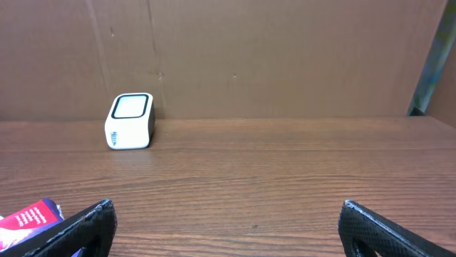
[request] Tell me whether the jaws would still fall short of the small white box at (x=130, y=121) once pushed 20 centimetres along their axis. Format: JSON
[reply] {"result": true}
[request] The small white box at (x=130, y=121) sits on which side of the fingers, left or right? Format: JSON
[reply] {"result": "left"}
